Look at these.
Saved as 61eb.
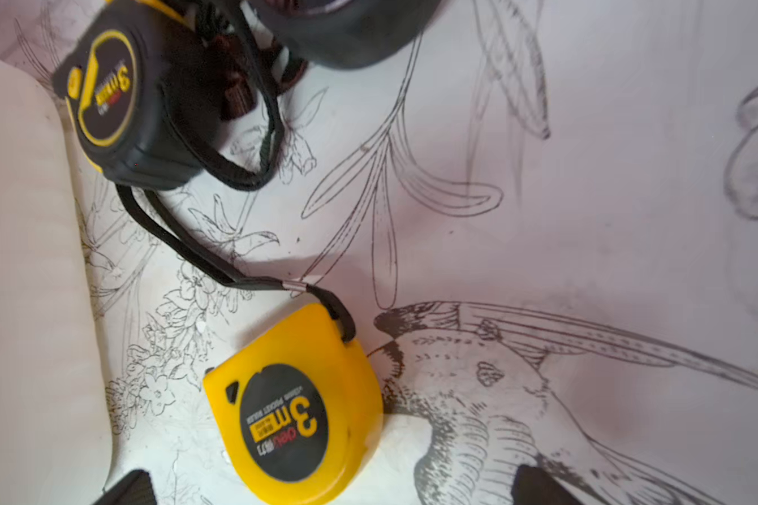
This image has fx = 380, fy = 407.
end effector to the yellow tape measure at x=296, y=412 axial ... 2.7 cm
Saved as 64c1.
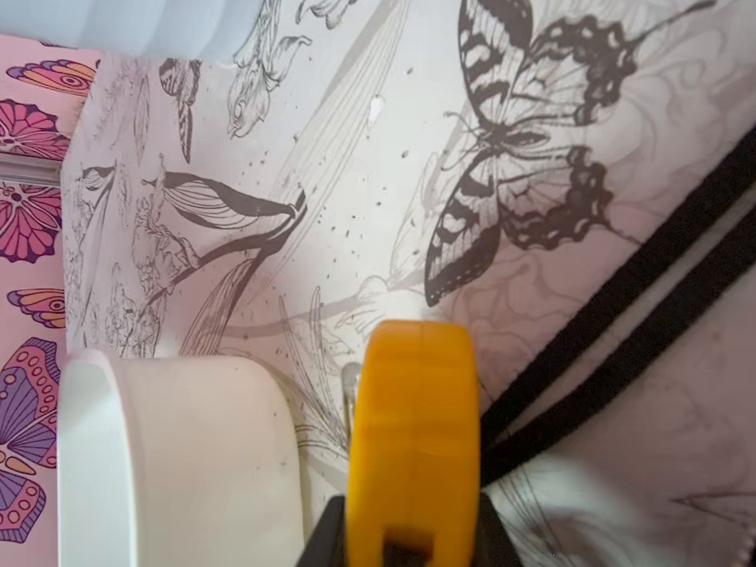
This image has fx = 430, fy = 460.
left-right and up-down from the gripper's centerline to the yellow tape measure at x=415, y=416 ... 0.1 cm to the right, 3.0 cm up
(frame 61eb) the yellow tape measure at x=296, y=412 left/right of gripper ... left
